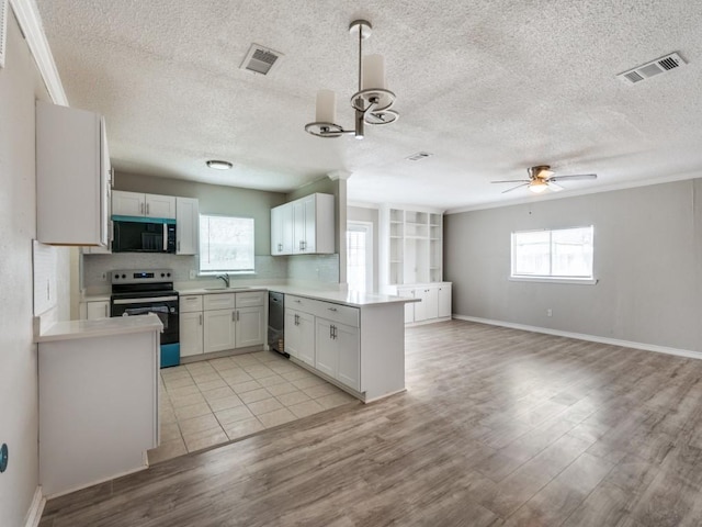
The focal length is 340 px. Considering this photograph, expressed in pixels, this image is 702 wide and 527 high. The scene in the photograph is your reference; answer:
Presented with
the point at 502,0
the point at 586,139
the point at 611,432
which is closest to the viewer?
the point at 502,0

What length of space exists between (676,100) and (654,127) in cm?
61

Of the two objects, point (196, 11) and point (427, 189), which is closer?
point (196, 11)

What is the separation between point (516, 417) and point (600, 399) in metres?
1.07

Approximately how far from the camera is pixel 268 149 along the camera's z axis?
3697 mm

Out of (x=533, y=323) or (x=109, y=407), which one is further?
(x=533, y=323)

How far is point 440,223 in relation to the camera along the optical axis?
8.06m

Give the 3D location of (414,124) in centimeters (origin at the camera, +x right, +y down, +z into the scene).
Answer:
(56, -124, 306)

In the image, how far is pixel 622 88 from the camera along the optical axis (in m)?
2.38

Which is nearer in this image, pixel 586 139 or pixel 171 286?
pixel 586 139

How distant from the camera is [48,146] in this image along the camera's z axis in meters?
1.93

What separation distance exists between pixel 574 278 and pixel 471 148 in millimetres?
3733

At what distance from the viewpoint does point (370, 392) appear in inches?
128

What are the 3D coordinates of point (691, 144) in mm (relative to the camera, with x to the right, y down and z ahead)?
(3511, -1227, 3537)

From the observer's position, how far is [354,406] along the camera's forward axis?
10.3ft

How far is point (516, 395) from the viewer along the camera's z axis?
338cm

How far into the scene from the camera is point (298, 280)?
18.2ft

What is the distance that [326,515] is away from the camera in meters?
1.80

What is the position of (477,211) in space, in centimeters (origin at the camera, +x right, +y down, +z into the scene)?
(277, -114, 750)

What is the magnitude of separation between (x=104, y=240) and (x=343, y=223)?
9.57ft

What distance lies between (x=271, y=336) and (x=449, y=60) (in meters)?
4.10

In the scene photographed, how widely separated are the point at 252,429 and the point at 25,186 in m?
2.14

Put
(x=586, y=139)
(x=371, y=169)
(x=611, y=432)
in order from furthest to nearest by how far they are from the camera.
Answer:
(x=371, y=169) > (x=586, y=139) > (x=611, y=432)
